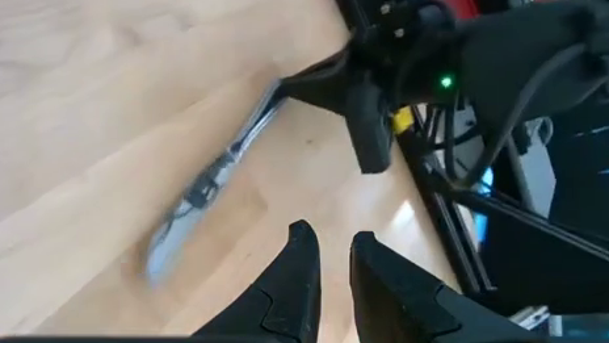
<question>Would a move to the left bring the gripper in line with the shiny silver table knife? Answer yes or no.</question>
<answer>yes</answer>
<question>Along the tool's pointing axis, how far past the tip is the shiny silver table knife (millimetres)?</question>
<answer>153mm.</answer>
